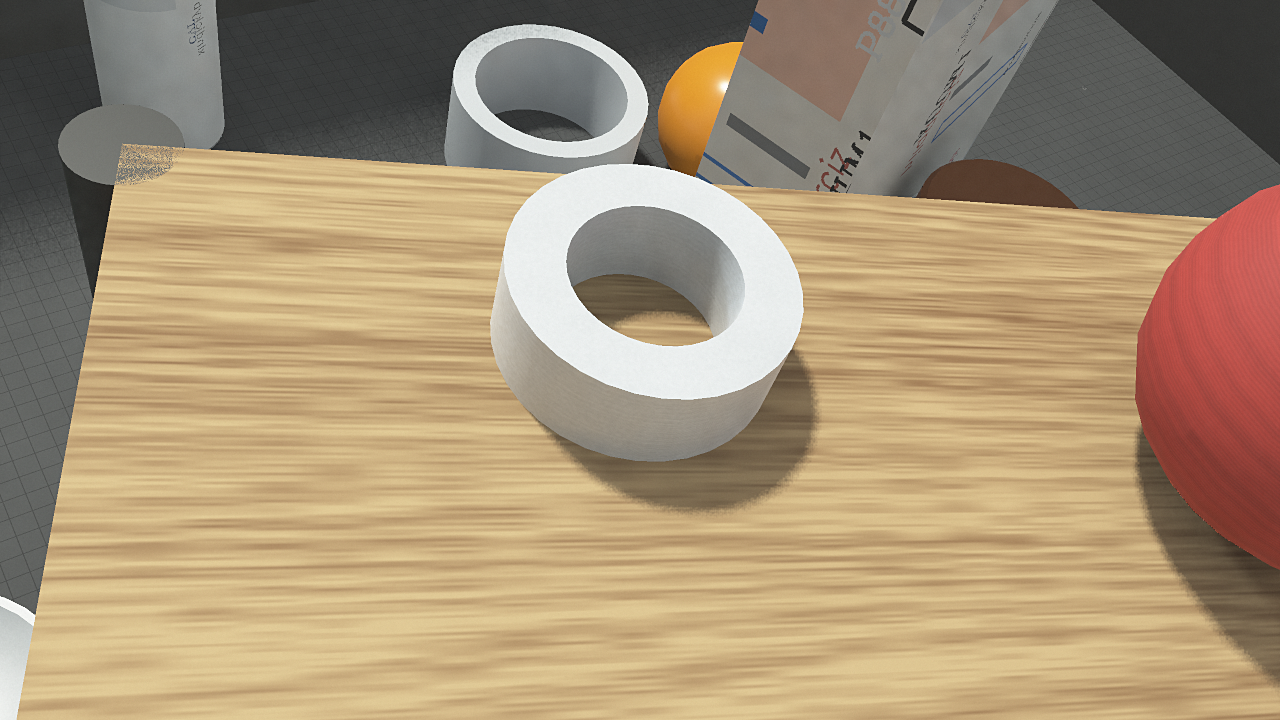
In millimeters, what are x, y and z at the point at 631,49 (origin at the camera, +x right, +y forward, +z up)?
(-5, 681, 182)

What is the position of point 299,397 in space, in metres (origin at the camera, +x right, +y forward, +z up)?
(-0.057, 0.193, -0.006)

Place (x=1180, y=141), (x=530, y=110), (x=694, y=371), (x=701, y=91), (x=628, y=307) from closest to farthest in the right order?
(x=694, y=371) < (x=628, y=307) < (x=701, y=91) < (x=530, y=110) < (x=1180, y=141)

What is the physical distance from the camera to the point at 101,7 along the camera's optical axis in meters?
0.481

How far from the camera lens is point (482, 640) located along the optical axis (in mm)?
175

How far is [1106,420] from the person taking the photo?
23.1cm

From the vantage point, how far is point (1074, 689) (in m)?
0.193

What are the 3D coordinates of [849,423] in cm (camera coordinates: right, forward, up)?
(3.9, 21.6, -1.2)

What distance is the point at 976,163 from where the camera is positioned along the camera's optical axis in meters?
0.460

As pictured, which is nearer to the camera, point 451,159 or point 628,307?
point 628,307

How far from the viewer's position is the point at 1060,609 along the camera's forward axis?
20.2cm

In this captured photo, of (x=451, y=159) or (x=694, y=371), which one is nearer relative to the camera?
(x=694, y=371)

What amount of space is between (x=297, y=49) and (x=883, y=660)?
529 millimetres

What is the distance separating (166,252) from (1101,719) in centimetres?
17.8

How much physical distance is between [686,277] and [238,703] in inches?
4.30

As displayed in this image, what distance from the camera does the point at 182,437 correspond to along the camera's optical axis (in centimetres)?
18.4

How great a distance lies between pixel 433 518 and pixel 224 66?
48.4 centimetres

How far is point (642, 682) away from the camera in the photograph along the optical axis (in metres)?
0.177

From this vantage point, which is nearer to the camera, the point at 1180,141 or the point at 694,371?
the point at 694,371

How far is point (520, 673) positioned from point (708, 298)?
0.081 m

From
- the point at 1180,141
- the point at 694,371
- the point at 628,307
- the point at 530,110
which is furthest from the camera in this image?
the point at 1180,141

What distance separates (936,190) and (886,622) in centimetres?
28.4

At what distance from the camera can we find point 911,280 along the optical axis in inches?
9.56
